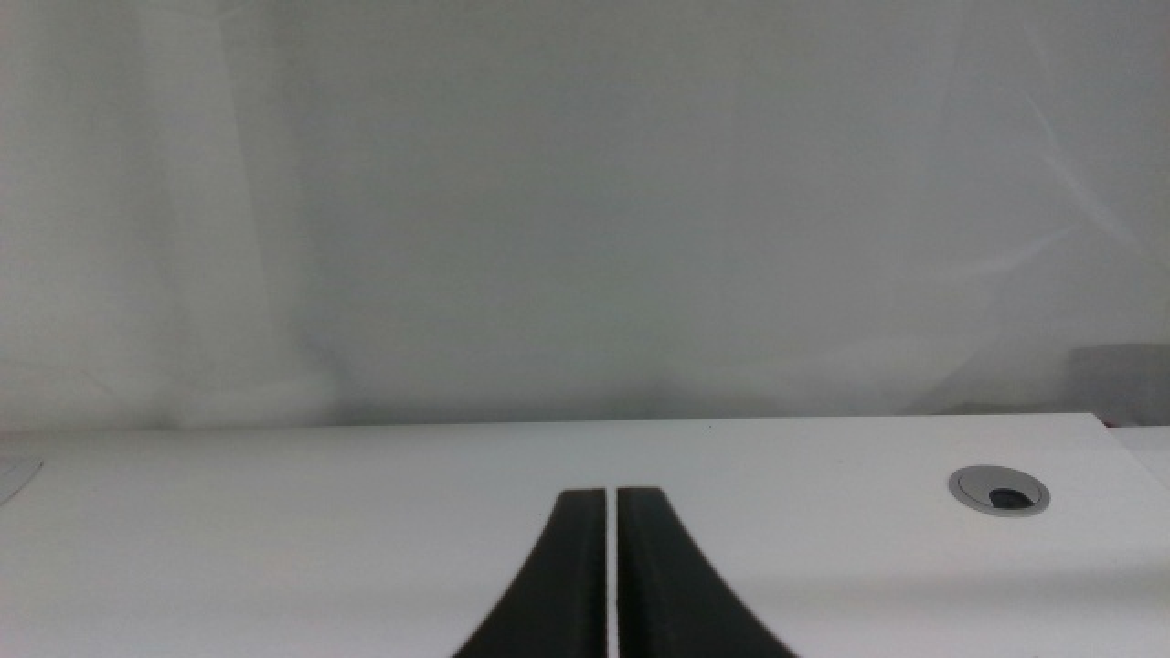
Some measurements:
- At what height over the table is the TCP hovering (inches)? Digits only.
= 8.7
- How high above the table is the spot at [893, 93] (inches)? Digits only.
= 9.0
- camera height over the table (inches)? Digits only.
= 11.6
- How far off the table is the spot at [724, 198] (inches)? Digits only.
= 6.5
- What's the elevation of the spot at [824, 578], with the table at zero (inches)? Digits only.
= 0.0
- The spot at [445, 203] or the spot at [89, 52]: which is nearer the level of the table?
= spot at [445, 203]
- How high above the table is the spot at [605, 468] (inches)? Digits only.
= 0.0
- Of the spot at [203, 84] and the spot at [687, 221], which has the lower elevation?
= spot at [687, 221]
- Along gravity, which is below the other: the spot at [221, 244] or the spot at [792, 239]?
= spot at [792, 239]
